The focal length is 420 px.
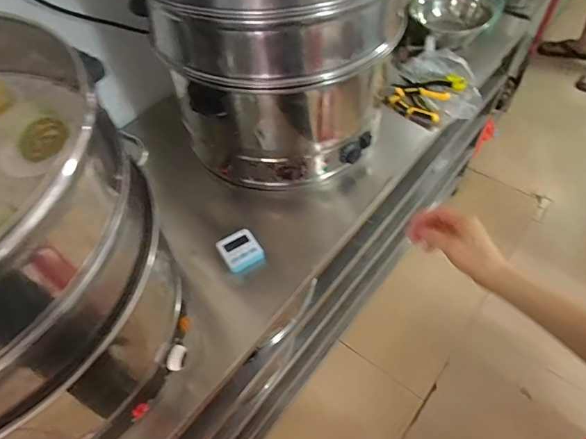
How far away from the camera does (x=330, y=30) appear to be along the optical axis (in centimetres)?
75.4

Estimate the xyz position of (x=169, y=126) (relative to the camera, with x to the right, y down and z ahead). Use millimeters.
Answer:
(-329, -248, 1122)

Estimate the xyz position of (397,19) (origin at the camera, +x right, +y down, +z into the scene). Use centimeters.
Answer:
(20.0, -38.2, 81.4)

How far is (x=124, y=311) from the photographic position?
0.505 meters

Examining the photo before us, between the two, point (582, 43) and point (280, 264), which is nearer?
point (280, 264)

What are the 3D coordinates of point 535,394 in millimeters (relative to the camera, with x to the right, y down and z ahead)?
(763, 550, 1341)

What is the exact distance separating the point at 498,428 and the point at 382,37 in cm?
126.6

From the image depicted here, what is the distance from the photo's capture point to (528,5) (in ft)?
4.139

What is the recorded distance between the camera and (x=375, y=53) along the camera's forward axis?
32.21 inches

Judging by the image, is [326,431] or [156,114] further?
[326,431]

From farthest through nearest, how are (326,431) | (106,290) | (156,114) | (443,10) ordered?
1. (326,431)
2. (443,10)
3. (156,114)
4. (106,290)

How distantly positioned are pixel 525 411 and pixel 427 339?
36.2 cm

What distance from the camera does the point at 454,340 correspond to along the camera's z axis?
1.405 m

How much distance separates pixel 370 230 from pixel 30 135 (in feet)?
2.598

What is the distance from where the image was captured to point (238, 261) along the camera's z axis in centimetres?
83.4

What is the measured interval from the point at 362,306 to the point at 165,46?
98.7 cm

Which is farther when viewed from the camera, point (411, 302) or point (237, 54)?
point (411, 302)

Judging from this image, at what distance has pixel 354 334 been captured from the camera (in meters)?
1.431

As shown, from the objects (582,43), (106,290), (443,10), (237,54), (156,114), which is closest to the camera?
(106,290)

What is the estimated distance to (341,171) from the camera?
40.09 inches

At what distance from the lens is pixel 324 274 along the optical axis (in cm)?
105.2

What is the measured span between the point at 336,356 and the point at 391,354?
0.624 ft

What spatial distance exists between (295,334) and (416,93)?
0.679 meters
